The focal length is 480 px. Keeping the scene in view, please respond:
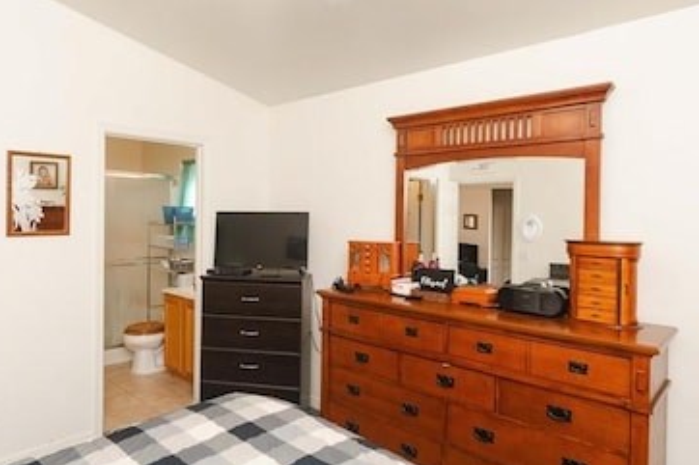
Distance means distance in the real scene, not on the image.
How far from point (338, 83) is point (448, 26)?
1.00 meters

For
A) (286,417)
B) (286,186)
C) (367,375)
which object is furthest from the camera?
(286,186)

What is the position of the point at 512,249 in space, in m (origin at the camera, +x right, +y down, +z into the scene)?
(0.83, 0.09, 2.62)

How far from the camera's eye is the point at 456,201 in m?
2.85

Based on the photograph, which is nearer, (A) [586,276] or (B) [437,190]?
(A) [586,276]

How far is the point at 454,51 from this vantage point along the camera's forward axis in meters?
2.67

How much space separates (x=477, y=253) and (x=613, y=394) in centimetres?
103

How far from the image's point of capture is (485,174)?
8.92ft

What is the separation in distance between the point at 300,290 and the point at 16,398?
68.5 inches

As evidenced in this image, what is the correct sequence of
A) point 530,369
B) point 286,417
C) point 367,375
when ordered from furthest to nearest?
1. point 367,375
2. point 530,369
3. point 286,417

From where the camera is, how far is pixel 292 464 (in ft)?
4.72

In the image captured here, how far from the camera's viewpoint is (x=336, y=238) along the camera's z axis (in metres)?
3.40

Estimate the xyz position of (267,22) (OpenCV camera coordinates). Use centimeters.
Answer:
(-47, -115, 254)

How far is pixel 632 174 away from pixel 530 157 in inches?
17.6

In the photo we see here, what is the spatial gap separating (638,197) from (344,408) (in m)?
1.78

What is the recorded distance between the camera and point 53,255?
2642mm

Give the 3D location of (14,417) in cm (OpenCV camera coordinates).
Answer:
(-190, 104, 250)

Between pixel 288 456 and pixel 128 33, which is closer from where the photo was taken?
pixel 288 456

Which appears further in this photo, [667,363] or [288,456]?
[667,363]

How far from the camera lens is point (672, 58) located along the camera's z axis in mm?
2179

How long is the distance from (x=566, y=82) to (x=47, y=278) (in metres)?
3.01

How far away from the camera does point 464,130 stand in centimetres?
276

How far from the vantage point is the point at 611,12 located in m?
2.21
